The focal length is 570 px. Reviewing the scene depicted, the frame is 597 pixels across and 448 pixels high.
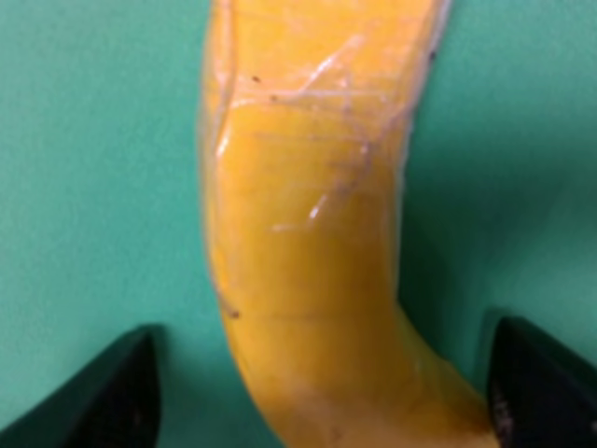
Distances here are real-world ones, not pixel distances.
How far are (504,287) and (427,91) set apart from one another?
1.81 inches

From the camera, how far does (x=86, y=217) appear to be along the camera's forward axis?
117mm

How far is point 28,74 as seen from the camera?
10.6 cm

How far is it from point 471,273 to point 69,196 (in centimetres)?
8.4

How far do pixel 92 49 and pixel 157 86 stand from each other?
0.013m

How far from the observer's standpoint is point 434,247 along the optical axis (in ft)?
0.386

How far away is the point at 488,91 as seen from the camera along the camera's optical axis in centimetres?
10.8

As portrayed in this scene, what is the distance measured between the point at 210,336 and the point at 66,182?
43 millimetres

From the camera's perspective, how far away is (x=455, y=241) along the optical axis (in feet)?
0.385

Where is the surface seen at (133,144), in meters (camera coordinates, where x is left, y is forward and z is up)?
(0.032, 0.110, 0.015)

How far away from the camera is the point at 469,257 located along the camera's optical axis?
0.119 metres

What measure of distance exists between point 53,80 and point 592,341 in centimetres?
12.5

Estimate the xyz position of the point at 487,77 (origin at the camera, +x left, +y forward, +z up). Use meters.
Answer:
(-0.036, 0.107, 0.027)

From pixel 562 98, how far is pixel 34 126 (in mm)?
101

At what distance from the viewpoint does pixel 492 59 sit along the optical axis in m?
0.106

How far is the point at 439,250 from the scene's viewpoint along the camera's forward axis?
11.8 cm

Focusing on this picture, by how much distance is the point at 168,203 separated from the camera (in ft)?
0.371

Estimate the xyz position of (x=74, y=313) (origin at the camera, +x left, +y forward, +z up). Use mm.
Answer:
(48, 123, -20)
